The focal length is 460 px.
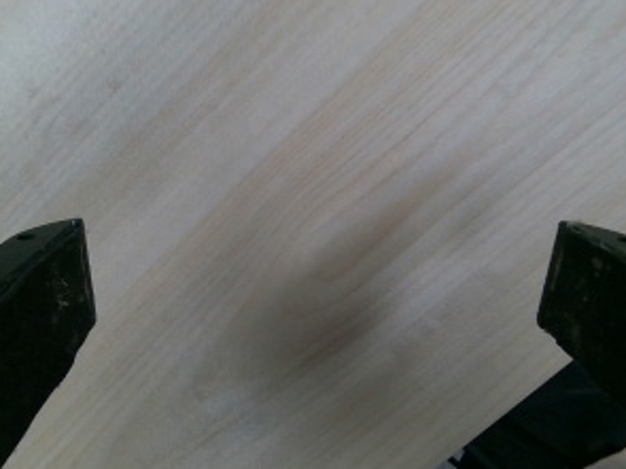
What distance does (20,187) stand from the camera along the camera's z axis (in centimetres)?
12.2

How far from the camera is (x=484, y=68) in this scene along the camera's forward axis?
0.125 metres

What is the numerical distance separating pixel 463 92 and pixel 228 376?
105 mm

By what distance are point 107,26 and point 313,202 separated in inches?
2.80

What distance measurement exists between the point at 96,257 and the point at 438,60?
109 mm

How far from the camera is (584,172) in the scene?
0.433 feet

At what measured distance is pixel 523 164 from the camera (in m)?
0.131

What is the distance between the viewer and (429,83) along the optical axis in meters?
0.125

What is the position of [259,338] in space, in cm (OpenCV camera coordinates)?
(-1.6, 3.1, 13.5)

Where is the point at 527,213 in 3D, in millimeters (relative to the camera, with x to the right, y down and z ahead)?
(60, -6, 133)

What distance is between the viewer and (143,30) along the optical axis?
0.385 feet

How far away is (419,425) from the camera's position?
143mm

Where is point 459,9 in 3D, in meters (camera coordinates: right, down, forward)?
(0.038, -0.058, 0.122)

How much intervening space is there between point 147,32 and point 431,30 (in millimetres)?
74

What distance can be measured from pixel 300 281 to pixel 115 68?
76mm

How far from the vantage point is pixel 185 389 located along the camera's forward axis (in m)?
0.137

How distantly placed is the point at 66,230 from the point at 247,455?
0.311ft

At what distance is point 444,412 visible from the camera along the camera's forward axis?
0.143 m
